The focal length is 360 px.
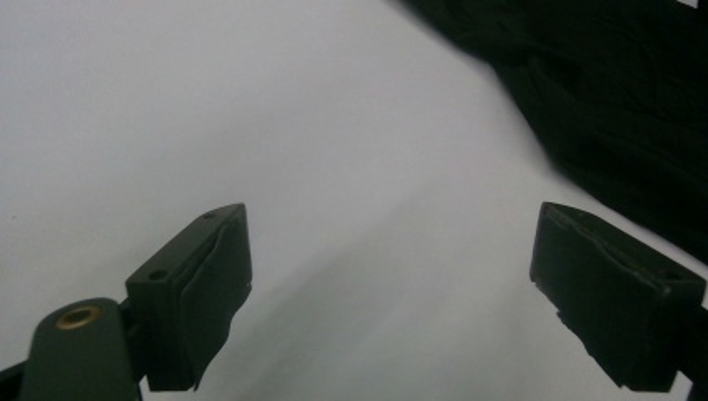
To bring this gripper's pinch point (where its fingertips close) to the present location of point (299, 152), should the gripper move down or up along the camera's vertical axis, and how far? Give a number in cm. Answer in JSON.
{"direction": "up", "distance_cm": 2.9}

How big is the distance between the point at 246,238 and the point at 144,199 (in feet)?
0.25

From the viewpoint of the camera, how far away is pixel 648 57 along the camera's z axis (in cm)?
24.6

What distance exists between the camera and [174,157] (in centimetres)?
15.6

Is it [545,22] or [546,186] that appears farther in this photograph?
[545,22]

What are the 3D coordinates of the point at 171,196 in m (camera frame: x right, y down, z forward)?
(-0.074, -0.002, 0.146)

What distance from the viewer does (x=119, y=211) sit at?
0.14 metres

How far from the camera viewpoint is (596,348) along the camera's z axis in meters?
0.07

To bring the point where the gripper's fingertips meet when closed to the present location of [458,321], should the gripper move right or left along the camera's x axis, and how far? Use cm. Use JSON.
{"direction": "right", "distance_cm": 3.0}

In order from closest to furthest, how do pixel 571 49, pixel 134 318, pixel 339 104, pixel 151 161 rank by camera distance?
pixel 134 318, pixel 151 161, pixel 339 104, pixel 571 49

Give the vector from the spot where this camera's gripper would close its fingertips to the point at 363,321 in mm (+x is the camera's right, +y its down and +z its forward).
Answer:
(-6, 36, 17)

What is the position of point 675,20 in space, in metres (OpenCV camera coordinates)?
(0.235, -0.132, 0.264)

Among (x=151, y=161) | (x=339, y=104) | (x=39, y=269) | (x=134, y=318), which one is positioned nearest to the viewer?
(x=134, y=318)

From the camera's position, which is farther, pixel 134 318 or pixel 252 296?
pixel 252 296

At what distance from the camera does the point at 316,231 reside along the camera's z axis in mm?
147

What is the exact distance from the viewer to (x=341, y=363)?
12.3cm

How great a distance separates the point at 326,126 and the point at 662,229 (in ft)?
0.55

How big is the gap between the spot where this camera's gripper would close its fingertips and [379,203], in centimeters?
4.6

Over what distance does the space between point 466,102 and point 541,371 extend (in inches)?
5.37

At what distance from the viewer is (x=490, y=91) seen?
209 millimetres

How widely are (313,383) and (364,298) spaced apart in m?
0.03

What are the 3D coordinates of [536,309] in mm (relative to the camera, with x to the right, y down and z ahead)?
(72, 43, 143)

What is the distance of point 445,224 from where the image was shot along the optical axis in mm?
158

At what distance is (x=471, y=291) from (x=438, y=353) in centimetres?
2.9

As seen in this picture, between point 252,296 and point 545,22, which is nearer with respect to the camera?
point 252,296

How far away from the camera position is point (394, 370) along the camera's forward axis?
0.12 metres

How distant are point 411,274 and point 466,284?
0.89 inches
